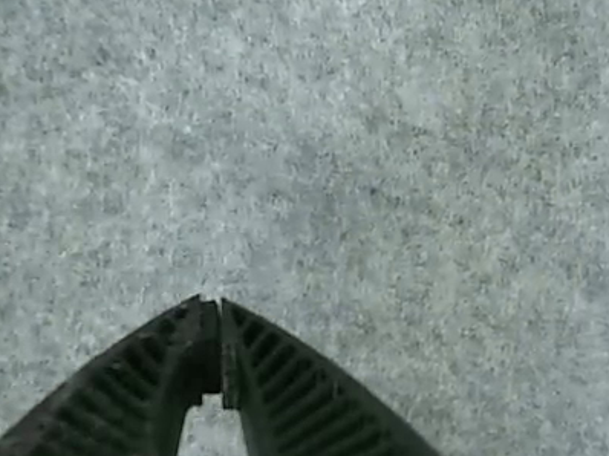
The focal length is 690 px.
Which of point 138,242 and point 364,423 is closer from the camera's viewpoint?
point 364,423

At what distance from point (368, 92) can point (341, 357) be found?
68 millimetres

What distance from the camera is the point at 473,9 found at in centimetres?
19.0

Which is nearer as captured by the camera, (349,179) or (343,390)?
(343,390)

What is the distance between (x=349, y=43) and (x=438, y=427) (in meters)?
0.101

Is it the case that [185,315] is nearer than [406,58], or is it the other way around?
[185,315]

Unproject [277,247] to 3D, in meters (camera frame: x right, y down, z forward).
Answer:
(-0.007, 0.005, 0.173)

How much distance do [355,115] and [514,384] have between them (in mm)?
83

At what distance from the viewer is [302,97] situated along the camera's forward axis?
17.6 cm

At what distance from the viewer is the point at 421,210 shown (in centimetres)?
18.4

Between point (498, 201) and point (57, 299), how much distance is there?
0.116 metres

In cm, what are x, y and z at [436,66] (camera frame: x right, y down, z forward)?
(3.5, -4.3, 18.7)

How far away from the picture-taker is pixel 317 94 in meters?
0.178

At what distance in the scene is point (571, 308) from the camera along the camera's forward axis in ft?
0.636

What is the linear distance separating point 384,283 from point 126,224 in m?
0.067

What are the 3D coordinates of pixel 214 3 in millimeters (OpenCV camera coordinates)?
(-22, -55, 170)

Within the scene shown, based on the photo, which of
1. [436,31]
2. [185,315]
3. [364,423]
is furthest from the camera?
[436,31]

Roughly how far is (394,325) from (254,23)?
3.32 inches

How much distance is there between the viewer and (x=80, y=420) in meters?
0.097

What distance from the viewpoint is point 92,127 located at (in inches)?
6.29

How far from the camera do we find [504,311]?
0.188m

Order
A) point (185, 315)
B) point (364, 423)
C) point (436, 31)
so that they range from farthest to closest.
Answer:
point (436, 31) > point (185, 315) > point (364, 423)

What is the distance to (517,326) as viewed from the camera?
189mm
